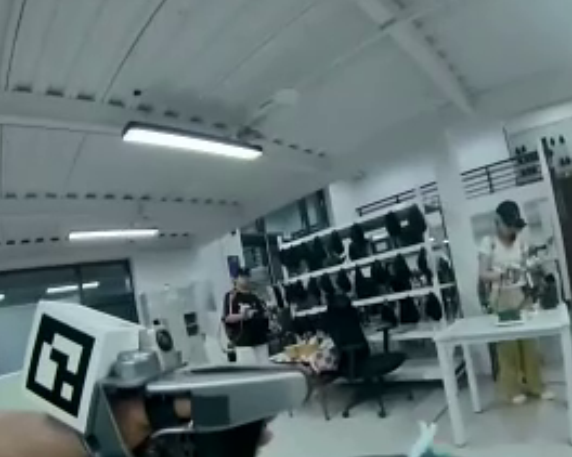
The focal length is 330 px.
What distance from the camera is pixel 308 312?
12.213ft

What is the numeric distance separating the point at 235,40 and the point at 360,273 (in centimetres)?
236.9

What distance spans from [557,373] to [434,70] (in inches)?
112.86

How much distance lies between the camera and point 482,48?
7.572 feet

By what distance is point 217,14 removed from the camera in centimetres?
205.2

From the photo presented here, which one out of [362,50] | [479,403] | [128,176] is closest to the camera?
[479,403]

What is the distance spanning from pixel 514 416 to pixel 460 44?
2.97m

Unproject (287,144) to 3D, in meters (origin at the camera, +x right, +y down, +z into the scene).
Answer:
(-0.010, -0.979, 3.949)

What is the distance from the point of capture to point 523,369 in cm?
187.8

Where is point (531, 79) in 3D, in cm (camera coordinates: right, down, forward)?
(226.4, -163.7, 256.6)

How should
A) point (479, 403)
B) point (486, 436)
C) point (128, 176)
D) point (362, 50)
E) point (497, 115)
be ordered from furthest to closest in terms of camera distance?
point (128, 176), point (497, 115), point (362, 50), point (479, 403), point (486, 436)

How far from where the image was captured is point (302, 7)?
203.9 cm

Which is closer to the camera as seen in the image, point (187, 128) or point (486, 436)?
point (486, 436)

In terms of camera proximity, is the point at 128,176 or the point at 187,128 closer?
the point at 187,128

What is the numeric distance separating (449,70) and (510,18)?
730mm

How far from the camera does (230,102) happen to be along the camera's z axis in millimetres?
3042

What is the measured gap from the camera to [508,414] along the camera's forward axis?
171.2cm

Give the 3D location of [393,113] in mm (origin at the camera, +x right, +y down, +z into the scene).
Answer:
(1085, -1281, 3413)

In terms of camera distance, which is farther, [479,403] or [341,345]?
[341,345]

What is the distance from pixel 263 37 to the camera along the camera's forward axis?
230.2cm

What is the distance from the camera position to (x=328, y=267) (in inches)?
145.88

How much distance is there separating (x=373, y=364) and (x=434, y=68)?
2633 mm

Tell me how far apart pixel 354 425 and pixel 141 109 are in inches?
127.53
